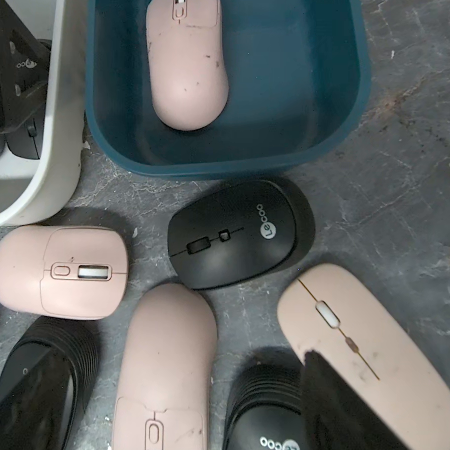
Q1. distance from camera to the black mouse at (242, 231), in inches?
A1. 8.2 in

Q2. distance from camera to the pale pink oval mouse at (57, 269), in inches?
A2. 8.6 in

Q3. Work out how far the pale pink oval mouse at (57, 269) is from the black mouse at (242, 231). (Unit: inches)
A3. 4.8 in

